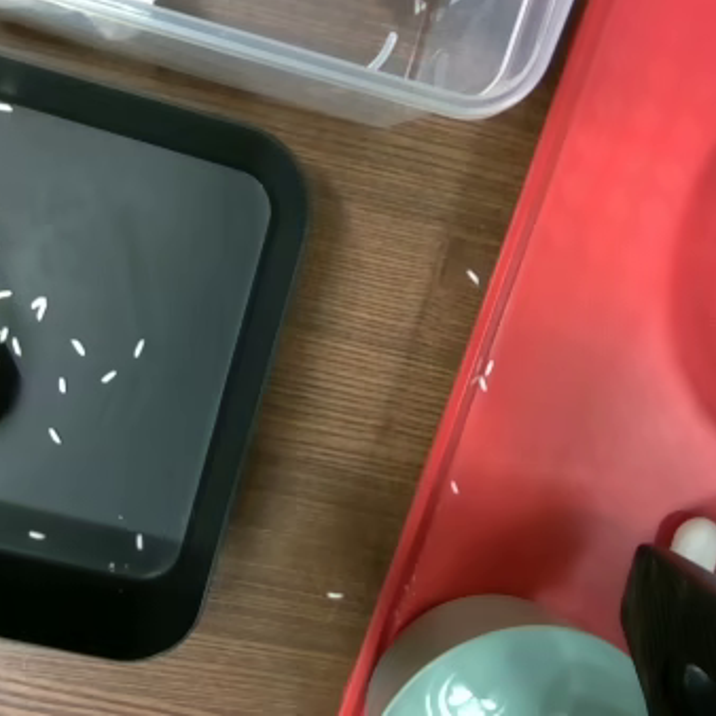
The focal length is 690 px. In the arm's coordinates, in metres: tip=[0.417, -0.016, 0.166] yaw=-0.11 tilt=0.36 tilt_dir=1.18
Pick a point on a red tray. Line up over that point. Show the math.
Red tray: pixel (604, 441)
Where the gripper would land: (249, 376)
Offset right in the image ≈ 0.149 m
Offset up in the image ≈ -0.032 m
Image right, in the arm's axes = (cos(yaw), sin(yaw)) = (cos(-0.11), sin(-0.11)) = (0.994, -0.110)
Image up, in the arm's axes = (-sin(yaw), cos(yaw)) = (0.110, 0.994)
Move = offset right × image right + offset up × image up = 0.149 × (0.994, -0.110) + (-0.032) × (0.110, 0.994) = (0.145, -0.048) m
New position = tip + move = (0.417, -0.016) + (0.145, -0.048) = (0.562, -0.064) m
Length of the move = √(0.145² + (-0.048)²) = 0.153 m
Lined up before the move (within 0.02 m)? 0.153 ≥ 0.02, so no
